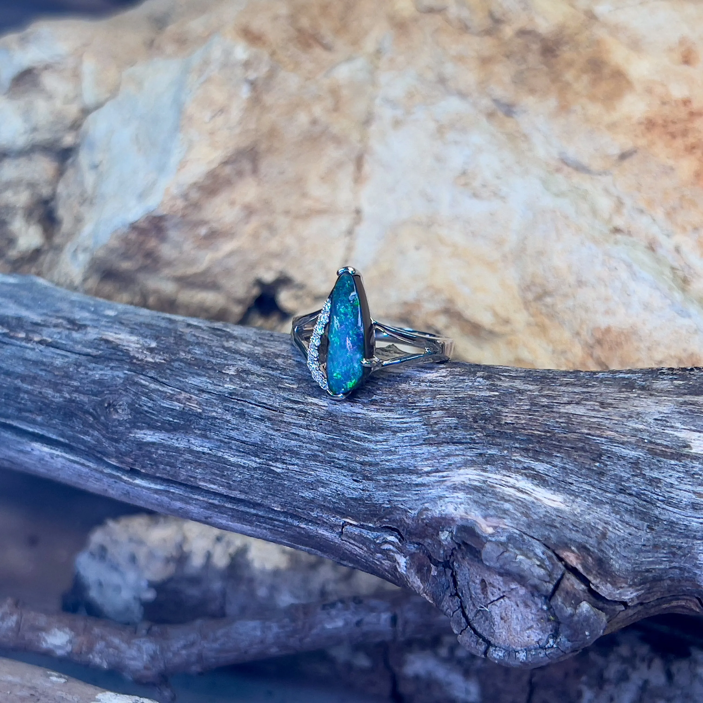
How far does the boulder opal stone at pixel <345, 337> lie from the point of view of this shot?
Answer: 11.3 centimeters
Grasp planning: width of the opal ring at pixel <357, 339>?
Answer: 2.1 centimeters
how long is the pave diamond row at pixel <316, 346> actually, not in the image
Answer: 1.1 centimeters
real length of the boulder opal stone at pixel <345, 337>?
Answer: 1.5 centimeters
